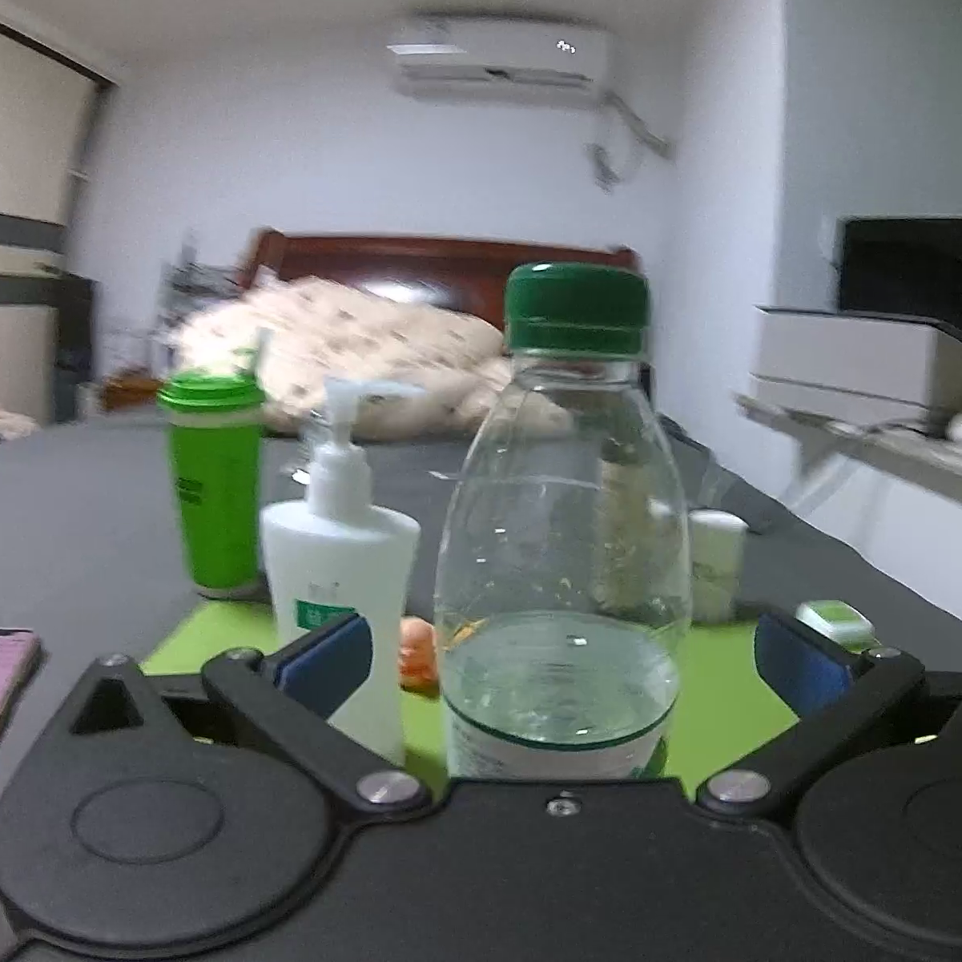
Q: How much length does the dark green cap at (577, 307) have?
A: 30 mm
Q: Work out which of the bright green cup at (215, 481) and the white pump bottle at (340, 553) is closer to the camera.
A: The white pump bottle
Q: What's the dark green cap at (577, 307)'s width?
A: 18 mm
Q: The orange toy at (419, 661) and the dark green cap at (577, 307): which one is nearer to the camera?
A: The dark green cap
